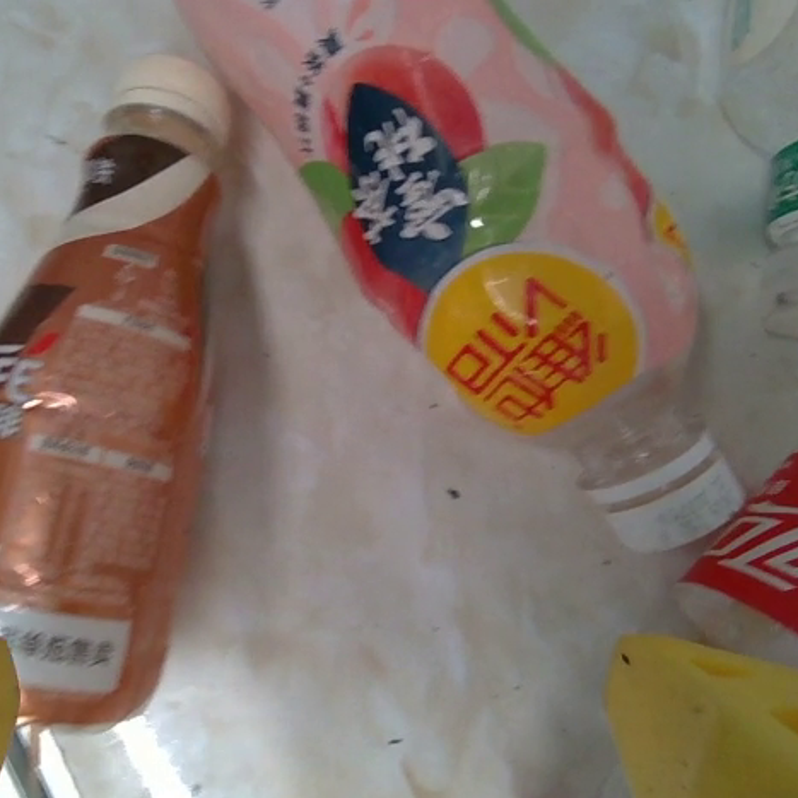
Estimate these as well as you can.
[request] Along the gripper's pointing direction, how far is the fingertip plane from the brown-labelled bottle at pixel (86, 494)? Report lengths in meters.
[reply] 0.047 m
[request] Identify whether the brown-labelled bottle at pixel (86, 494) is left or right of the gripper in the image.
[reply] Left
